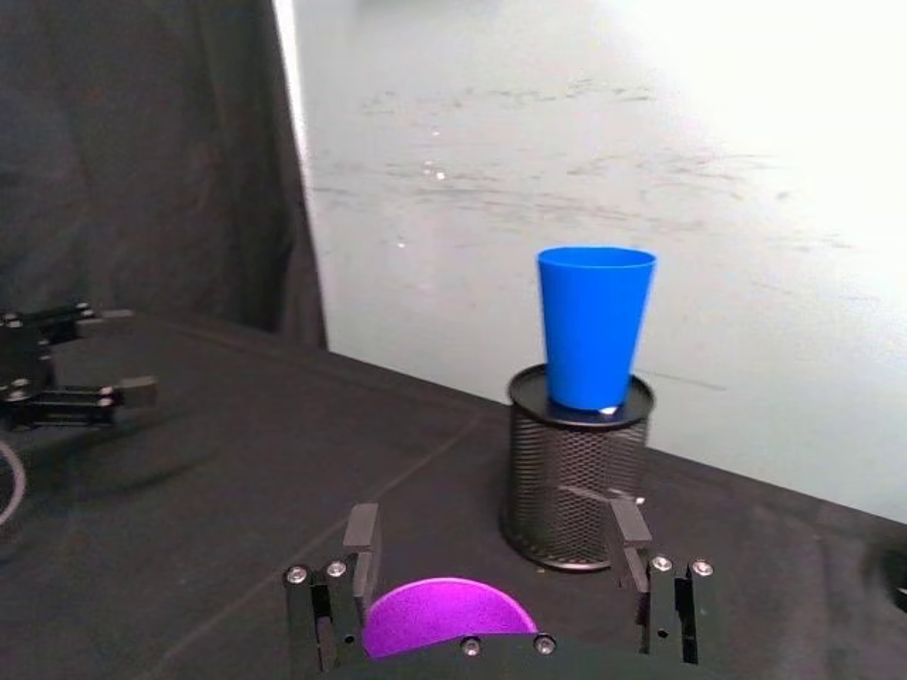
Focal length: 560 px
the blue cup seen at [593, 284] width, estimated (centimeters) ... 5
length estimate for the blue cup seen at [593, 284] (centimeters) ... 10
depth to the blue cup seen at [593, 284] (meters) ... 0.28
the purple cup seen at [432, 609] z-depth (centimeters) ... 21
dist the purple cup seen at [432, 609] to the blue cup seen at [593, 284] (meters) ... 0.17
